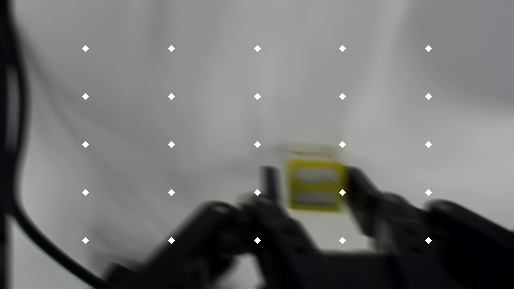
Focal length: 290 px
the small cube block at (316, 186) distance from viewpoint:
16 cm
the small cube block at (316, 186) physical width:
3 cm
